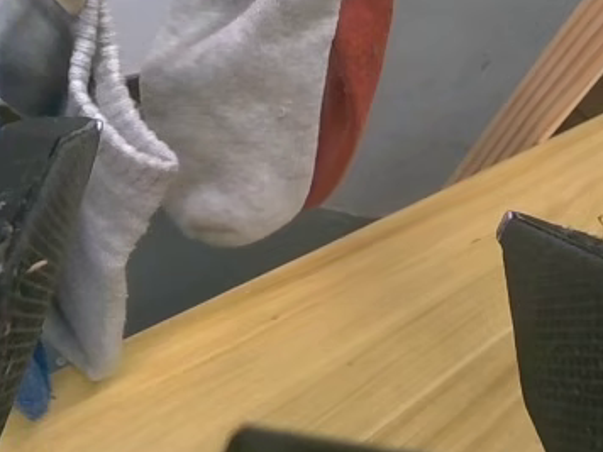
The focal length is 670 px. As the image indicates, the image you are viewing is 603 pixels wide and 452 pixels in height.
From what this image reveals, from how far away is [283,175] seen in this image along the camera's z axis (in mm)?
332

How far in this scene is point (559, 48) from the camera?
56.4 centimetres

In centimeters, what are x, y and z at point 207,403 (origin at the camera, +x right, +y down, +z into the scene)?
(-4.7, 8.7, 33.6)

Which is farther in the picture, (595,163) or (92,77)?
(595,163)

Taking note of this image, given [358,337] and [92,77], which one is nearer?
[92,77]

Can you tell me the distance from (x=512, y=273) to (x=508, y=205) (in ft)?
1.24

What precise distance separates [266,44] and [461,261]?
0.21 meters

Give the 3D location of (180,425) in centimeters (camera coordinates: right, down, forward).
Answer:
(-5.8, 9.5, 32.7)

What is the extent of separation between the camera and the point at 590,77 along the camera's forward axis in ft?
1.81

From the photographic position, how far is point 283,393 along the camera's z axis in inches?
13.67

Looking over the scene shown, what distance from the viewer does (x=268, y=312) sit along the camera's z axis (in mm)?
379

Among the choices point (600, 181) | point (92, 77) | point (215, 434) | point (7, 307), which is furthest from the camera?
point (600, 181)

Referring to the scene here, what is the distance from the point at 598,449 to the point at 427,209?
1.231 feet

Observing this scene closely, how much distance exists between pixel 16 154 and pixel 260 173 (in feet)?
0.84

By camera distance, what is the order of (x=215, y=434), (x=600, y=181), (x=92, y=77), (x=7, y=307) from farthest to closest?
(x=600, y=181) → (x=215, y=434) → (x=92, y=77) → (x=7, y=307)

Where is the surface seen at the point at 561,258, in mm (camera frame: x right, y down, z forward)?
(34, 4, 90)

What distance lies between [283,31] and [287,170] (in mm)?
80

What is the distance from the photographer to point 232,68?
0.948 feet

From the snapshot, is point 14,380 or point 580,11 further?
point 580,11

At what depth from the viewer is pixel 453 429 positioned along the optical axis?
1.135 feet

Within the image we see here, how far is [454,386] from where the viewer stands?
36.2 cm

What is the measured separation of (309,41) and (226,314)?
166 mm

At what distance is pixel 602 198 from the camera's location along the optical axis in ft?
1.58
